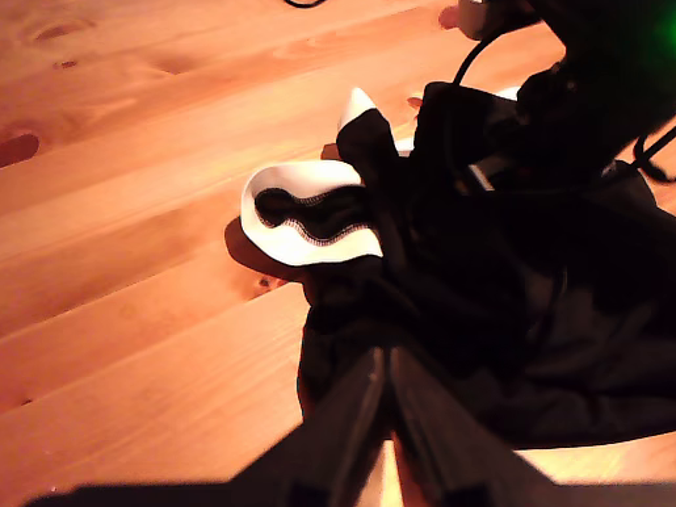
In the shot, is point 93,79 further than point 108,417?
Yes

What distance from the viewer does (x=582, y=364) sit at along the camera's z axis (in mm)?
338

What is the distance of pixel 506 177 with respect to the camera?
334mm

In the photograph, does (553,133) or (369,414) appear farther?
(553,133)

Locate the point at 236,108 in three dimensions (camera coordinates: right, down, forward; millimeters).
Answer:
(-83, -119, 491)

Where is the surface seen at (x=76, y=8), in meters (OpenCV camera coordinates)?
(-0.242, -0.229, 0.566)

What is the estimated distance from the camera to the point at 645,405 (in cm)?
33.6

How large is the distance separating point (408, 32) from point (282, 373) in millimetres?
375

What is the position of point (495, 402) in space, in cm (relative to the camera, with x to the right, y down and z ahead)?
(8.8, 8.3, 32.9)

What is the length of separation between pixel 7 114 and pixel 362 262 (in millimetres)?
310

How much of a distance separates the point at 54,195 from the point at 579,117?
13.64 inches

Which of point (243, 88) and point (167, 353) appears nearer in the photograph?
point (167, 353)

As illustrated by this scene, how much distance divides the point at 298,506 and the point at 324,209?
1.123ft

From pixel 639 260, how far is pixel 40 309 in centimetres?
36.7

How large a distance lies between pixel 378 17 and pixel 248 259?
1.036 ft

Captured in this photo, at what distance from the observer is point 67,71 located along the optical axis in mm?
509

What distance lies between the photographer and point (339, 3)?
593 millimetres

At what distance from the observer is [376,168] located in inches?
15.95

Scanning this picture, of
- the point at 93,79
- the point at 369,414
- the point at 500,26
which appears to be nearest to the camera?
the point at 369,414

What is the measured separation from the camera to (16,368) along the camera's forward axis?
34.7cm

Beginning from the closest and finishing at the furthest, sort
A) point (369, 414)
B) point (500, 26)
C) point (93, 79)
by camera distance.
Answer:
point (369, 414)
point (500, 26)
point (93, 79)

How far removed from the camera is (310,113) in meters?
0.49

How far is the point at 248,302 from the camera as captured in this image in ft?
1.24
